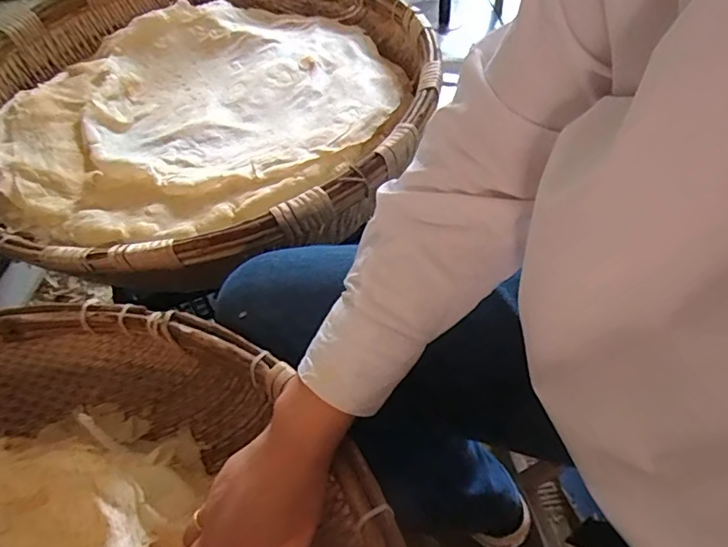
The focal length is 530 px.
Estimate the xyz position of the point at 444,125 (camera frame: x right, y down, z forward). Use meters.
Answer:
(0.054, -0.098, 0.347)

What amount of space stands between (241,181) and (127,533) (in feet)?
1.247

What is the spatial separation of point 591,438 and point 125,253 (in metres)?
0.453

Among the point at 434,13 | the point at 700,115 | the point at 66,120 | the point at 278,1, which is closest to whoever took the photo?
the point at 700,115

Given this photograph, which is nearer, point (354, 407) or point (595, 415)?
point (595, 415)

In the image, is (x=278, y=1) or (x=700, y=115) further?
(x=278, y=1)

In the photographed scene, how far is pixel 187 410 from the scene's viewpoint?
1.817ft

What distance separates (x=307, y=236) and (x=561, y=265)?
1.205 ft

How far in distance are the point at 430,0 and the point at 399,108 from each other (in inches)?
49.28

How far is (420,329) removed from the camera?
37.1cm

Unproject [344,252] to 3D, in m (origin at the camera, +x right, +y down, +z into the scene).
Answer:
(-0.020, -0.022, 0.540)

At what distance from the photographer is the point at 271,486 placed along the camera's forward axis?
1.190 ft

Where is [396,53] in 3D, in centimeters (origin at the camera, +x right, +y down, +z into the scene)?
(5.5, -37.6, 89.1)

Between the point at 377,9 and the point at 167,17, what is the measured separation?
0.347 meters

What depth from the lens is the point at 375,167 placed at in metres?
0.591

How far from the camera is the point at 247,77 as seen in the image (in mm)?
825

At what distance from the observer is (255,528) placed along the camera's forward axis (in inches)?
14.08

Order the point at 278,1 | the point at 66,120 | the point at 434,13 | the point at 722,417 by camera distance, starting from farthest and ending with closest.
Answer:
the point at 434,13, the point at 278,1, the point at 66,120, the point at 722,417

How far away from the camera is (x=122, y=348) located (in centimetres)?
55.1

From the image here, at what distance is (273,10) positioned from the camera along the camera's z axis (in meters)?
0.994

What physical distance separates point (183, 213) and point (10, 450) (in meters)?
0.282

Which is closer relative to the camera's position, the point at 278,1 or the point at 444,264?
the point at 444,264

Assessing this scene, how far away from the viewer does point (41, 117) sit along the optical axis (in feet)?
2.309
